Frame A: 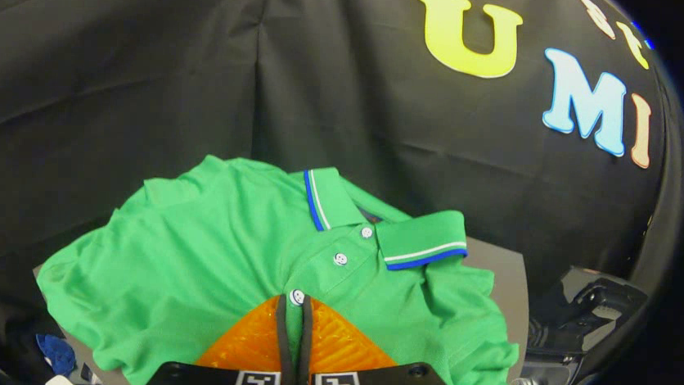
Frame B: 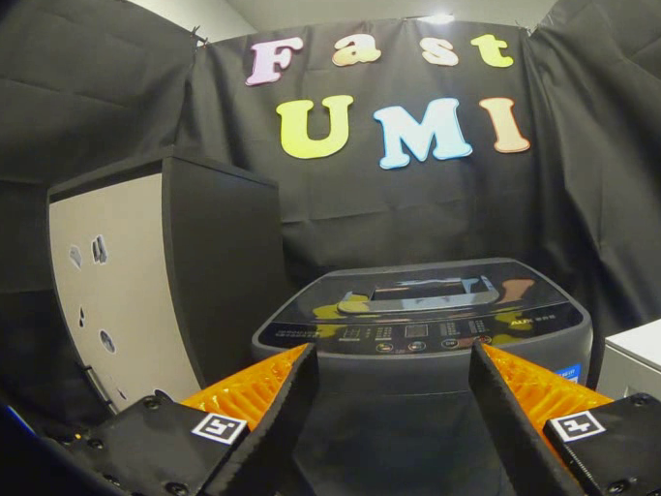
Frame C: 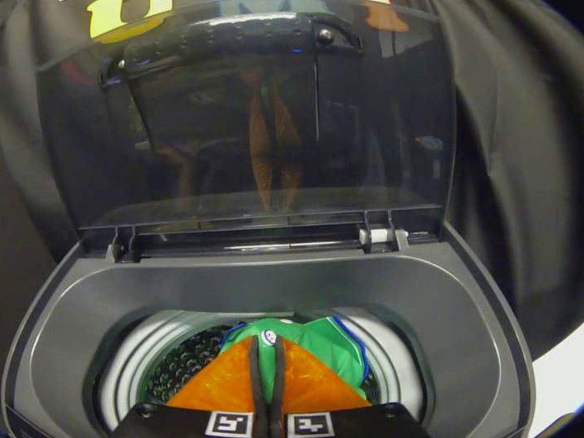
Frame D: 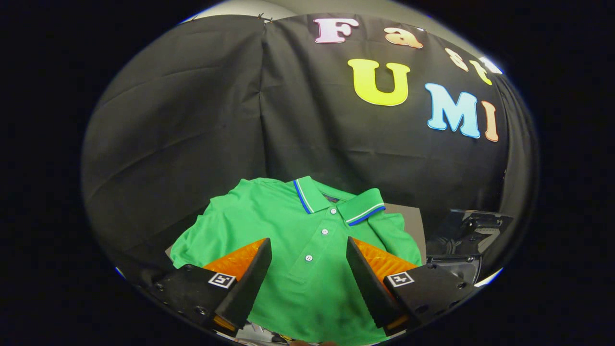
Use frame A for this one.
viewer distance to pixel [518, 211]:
703 mm
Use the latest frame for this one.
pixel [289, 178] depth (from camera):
898 mm
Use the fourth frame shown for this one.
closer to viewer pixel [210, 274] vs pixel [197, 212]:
Pixel [210, 274]
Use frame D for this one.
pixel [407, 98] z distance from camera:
551 mm
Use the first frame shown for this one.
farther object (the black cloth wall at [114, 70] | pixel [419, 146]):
Pixel [419, 146]
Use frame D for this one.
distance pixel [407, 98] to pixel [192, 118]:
961 mm
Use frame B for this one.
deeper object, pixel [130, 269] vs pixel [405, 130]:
Pixel [405, 130]
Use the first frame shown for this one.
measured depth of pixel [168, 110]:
525 mm
